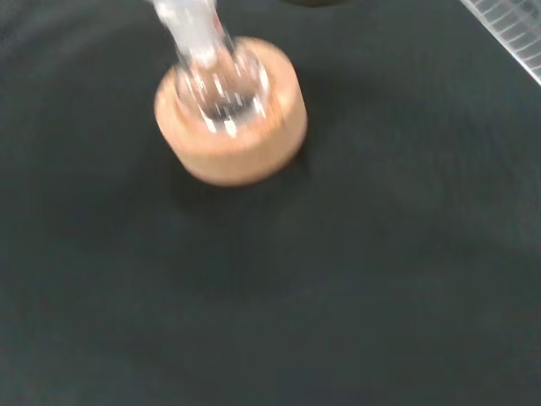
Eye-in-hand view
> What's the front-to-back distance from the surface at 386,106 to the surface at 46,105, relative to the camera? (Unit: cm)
About 6.3 centimetres
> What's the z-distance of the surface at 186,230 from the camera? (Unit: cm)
About 28.7 centimetres
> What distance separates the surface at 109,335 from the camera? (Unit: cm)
About 26.7 centimetres
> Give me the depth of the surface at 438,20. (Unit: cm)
About 32.3 centimetres
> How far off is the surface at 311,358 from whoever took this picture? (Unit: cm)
About 23.9 centimetres
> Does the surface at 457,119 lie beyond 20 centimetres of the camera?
Yes
